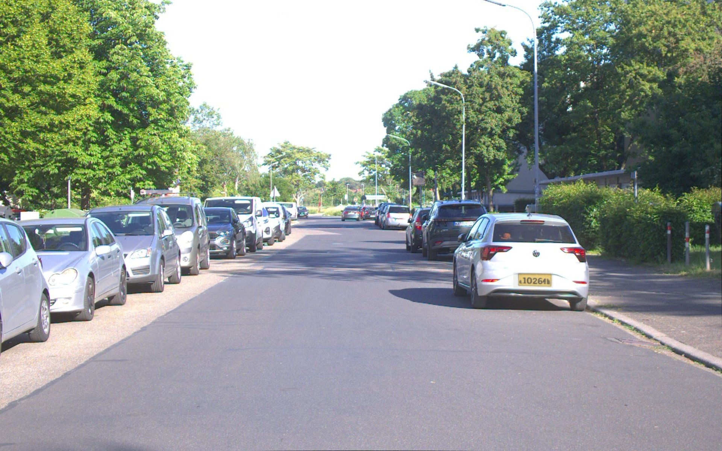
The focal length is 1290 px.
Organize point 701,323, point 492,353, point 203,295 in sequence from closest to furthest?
point 492,353, point 701,323, point 203,295

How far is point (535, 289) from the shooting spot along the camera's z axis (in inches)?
734

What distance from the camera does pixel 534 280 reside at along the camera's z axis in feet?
61.5

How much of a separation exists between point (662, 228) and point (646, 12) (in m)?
45.3

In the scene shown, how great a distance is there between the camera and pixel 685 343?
14939 mm

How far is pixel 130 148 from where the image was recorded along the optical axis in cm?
4865

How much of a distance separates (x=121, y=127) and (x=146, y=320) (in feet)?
107

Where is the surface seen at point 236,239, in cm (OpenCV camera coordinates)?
(-358, 53, 3769)

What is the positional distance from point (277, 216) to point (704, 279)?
3066 centimetres

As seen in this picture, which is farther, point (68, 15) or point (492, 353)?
point (68, 15)

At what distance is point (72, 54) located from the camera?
41862 mm

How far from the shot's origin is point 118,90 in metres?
48.1

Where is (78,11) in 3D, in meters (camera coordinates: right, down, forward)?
(-8.90, -6.60, 40.95)

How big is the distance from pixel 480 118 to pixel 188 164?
3266 cm

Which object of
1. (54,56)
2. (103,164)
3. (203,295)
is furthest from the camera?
(103,164)

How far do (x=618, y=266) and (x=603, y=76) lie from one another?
51877 millimetres

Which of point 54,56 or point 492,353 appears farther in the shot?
point 54,56

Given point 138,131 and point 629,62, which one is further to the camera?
point 629,62

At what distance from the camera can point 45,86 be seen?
40.5m

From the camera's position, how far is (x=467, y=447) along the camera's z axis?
824 centimetres

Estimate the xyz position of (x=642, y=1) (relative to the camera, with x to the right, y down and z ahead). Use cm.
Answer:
(1741, -1336, 7904)

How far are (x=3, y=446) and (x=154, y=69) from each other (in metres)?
40.1

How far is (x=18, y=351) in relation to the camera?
14.0 metres
